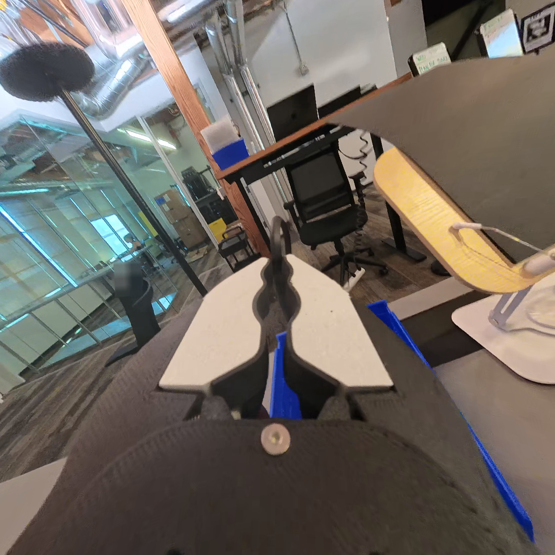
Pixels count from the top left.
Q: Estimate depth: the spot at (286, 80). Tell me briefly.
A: 3.64m from the camera.
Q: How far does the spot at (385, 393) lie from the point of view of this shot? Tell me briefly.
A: 0.06m.
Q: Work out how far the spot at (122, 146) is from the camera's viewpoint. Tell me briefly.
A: It's roughly 4.33m from the lens.
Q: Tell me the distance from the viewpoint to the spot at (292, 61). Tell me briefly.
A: The spot at (292, 61) sits about 3.56m away.
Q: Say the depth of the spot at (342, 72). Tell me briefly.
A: About 3.66m.
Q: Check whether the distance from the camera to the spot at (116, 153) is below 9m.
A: Yes.
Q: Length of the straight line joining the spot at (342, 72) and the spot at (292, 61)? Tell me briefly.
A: Somewhere around 0.79m.
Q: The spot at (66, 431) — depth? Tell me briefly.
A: Its depth is about 1.99m.
